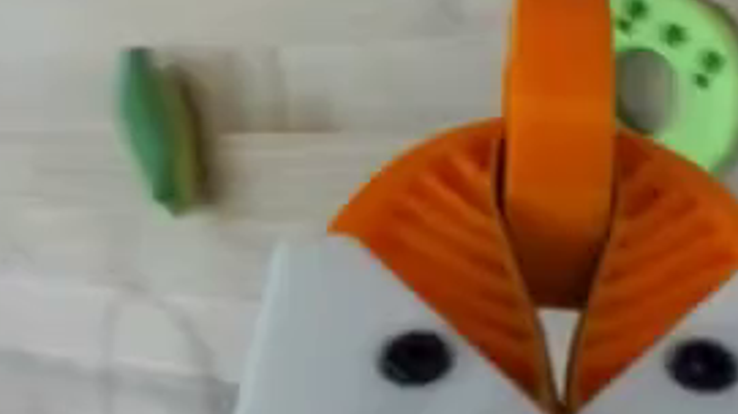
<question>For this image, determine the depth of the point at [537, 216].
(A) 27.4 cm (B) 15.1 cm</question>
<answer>B</answer>
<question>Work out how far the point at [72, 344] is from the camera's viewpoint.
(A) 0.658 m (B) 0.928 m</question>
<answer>A</answer>
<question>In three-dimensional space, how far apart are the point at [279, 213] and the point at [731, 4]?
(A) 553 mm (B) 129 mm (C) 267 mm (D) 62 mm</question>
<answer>C</answer>
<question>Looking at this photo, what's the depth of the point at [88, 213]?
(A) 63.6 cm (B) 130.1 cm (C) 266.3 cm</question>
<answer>A</answer>
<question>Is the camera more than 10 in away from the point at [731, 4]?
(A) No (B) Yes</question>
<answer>B</answer>
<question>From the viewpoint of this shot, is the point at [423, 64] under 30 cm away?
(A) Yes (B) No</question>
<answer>B</answer>
